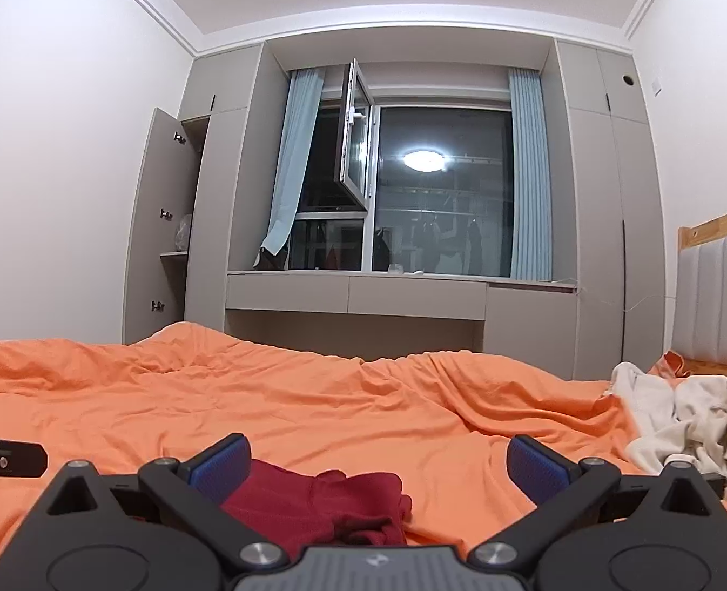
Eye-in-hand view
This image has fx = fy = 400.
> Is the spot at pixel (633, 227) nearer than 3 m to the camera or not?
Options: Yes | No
Yes
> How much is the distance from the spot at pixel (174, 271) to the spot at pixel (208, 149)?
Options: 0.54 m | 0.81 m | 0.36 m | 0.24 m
0.81 m
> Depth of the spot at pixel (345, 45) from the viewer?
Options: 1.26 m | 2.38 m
2.38 m
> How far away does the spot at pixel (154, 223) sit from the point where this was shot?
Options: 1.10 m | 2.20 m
2.20 m
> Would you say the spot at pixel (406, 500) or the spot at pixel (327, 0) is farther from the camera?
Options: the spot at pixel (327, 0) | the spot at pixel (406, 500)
the spot at pixel (327, 0)
